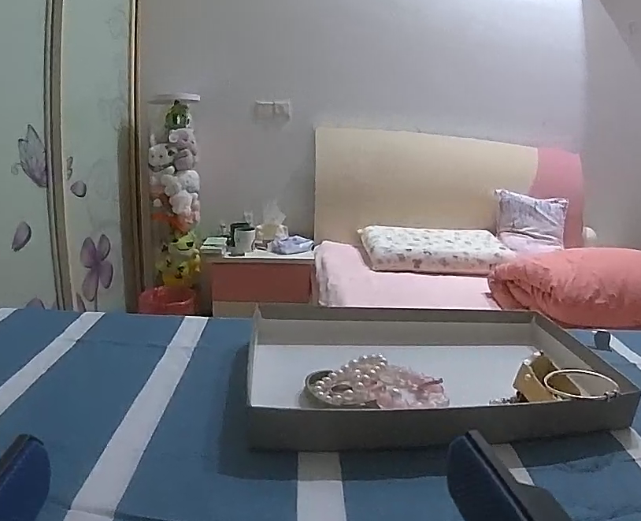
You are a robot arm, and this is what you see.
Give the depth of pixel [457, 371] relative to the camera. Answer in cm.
43.9
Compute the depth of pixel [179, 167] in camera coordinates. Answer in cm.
210.7
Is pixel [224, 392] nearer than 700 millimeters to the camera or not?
yes
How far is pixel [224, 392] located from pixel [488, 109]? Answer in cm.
235.3
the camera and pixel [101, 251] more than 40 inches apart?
yes
